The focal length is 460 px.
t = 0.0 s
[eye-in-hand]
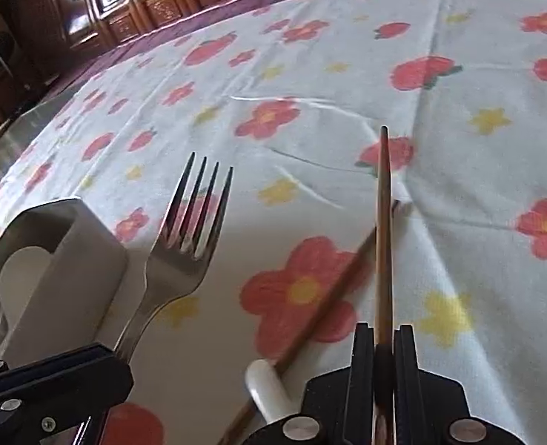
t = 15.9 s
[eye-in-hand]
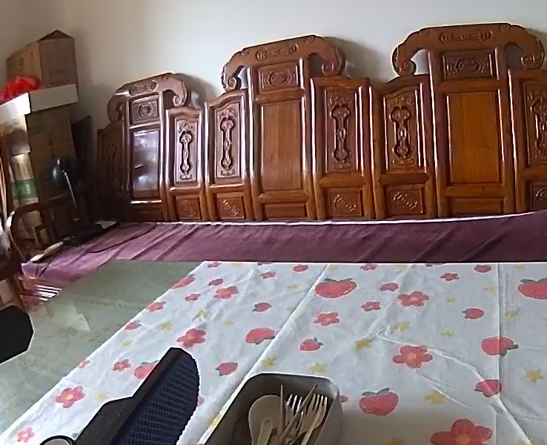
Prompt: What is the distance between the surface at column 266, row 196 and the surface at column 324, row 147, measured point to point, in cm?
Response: 29.6 centimeters

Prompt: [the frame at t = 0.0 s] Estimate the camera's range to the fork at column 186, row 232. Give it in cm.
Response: 30.0 centimeters

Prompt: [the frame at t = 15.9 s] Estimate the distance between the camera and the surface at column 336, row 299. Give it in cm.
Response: 81.7 centimeters

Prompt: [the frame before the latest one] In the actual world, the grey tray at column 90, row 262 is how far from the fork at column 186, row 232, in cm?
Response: 6.8 centimeters

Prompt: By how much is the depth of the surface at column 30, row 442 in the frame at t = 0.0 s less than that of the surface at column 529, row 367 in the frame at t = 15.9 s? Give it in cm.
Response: 39.8 centimeters

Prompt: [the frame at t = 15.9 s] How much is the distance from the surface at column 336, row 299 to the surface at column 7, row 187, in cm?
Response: 176.0 centimeters

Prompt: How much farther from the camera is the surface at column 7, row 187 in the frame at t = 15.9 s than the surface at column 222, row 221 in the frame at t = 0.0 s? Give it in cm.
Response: 158.4 centimeters

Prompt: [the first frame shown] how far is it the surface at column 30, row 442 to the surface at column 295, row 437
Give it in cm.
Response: 9.3 centimeters

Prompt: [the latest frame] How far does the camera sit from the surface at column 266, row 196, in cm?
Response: 175.4 centimeters

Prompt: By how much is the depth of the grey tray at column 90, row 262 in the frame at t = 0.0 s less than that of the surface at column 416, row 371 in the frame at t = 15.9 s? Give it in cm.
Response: 29.7 centimeters

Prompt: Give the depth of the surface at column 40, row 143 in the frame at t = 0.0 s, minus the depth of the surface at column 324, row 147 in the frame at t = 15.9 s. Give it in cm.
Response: -93.4 centimeters

